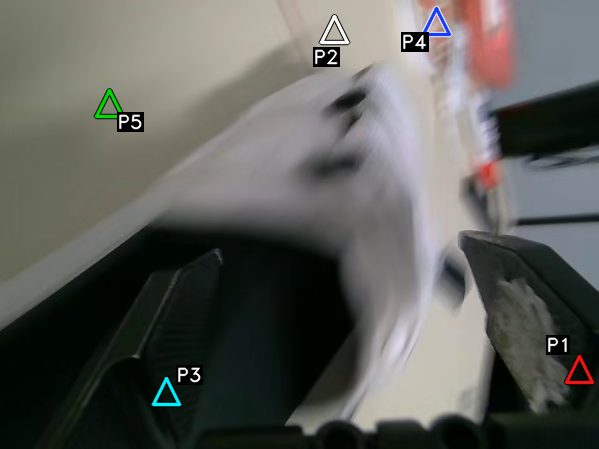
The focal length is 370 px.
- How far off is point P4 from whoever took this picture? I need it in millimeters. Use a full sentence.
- Point P4 is at a depth of 335 millimeters.
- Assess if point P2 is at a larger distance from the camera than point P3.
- yes
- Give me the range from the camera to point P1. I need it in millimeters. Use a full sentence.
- The range from the camera to point P1 is 61 millimeters.
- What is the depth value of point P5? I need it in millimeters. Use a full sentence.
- Point P5 sits 109 millimeters from the camera.
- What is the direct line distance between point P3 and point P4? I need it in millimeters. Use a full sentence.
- The distance of point P3 from point P4 is about 377 millimeters.
